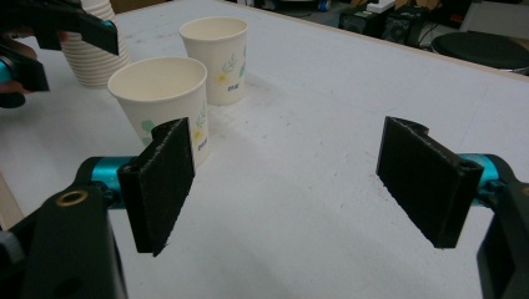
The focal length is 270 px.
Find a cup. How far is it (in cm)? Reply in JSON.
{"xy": [225, 40], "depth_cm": 26.3}
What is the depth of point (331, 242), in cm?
18.8
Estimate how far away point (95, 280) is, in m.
0.046
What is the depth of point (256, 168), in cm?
24.1
